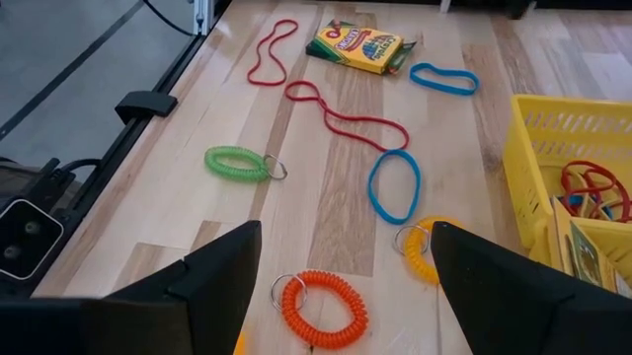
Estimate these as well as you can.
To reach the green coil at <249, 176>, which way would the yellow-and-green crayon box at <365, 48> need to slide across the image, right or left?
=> left
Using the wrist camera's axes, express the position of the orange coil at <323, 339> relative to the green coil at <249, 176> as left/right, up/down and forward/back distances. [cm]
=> right 6.1, down 9.9 and back 7.9
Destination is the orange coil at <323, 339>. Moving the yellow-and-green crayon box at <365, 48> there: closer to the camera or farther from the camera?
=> closer
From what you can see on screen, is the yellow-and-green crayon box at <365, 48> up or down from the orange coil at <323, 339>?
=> up
